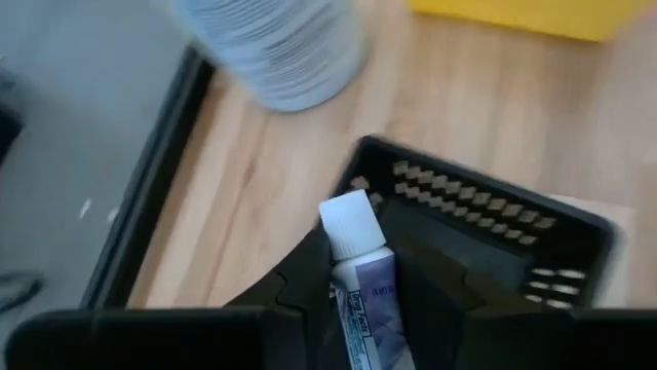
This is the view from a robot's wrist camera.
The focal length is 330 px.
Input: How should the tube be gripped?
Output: Gently, without squeezing it hard
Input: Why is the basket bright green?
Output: It isn't green; it's black
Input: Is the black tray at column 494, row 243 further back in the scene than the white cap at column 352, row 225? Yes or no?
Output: yes
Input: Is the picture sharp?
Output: No, much of it is blurry, especially the background.
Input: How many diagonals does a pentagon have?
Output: A pentagon has five diagonals.
